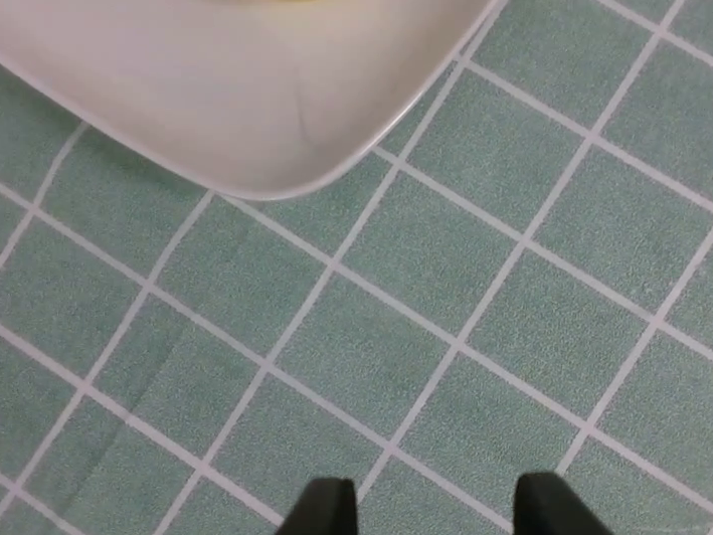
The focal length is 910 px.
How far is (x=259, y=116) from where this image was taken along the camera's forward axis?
0.306 m

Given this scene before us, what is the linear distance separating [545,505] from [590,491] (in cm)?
19.5

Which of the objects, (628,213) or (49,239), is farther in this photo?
(49,239)

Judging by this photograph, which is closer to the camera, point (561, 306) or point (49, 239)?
point (561, 306)

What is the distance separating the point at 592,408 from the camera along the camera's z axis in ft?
0.946

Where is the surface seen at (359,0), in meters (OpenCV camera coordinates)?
(0.001, -0.088, 0.306)

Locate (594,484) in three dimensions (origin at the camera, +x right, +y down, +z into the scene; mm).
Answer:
(76, 69, 285)

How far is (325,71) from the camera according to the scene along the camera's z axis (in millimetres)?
305

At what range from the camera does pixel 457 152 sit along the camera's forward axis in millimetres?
305

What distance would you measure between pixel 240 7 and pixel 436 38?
0.068 m

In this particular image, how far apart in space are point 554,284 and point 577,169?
3.9 centimetres

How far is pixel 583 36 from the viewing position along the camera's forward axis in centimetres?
30.5

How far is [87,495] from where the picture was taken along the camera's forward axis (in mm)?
309

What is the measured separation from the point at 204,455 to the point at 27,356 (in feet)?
0.234

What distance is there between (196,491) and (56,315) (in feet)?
0.256

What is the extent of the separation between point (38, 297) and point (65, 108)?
0.220ft

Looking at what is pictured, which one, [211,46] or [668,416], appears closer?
[668,416]

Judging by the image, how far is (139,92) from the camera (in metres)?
0.313

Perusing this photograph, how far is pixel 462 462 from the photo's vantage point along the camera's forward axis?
0.292 metres

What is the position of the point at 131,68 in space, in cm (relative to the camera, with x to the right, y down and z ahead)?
(-7.6, -6.7, 31.5)

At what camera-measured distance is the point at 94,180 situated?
0.323 meters
